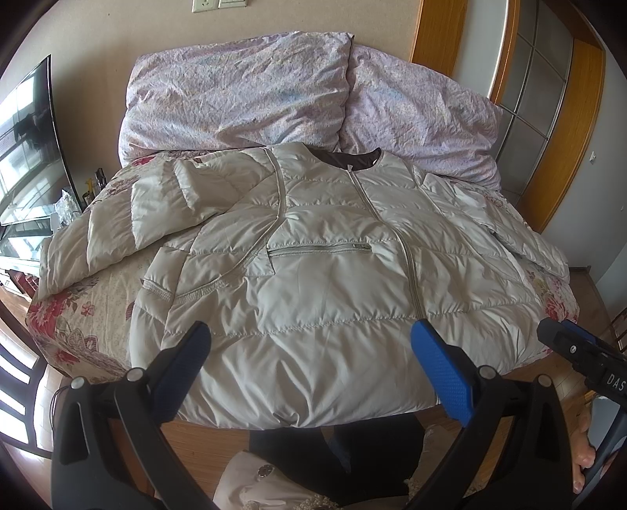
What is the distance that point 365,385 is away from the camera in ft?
0.56

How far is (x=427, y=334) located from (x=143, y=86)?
81.6 centimetres

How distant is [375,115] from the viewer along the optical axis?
20.99 inches

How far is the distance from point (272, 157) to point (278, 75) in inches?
9.48

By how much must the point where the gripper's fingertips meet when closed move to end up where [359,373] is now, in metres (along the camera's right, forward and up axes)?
(0.039, 0.046, -0.060)

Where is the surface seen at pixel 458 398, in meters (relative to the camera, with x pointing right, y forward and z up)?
(0.050, 0.061, -0.049)

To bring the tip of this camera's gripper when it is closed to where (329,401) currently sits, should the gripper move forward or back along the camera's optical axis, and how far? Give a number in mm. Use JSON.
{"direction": "forward", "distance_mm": 29}

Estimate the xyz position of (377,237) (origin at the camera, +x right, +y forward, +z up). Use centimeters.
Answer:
(8.3, 29.5, 2.4)

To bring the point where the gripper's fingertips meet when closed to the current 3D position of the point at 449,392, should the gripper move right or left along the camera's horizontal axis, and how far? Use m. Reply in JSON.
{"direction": "right", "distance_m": 0.051}

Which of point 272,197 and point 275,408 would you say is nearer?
point 275,408

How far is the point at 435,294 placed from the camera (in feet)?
0.85

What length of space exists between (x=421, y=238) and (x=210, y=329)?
0.30 meters

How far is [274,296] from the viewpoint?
0.769 ft

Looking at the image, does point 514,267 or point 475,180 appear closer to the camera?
point 514,267

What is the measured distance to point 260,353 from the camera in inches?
7.60

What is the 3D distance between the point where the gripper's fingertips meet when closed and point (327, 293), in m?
0.10

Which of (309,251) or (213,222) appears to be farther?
(213,222)

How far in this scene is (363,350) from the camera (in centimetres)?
19.3

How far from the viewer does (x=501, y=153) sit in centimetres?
103.4

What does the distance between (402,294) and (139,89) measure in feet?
2.66

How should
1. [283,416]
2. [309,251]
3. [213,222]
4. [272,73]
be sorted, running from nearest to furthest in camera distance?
[283,416] < [309,251] < [213,222] < [272,73]

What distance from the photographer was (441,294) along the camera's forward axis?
10.14 inches

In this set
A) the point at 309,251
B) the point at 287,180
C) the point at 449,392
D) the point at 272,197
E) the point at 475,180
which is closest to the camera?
the point at 449,392

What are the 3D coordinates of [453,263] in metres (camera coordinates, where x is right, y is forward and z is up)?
(0.205, 0.307, -0.010)

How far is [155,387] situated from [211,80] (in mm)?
665

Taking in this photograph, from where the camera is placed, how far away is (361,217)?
326mm

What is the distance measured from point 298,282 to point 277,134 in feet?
1.42
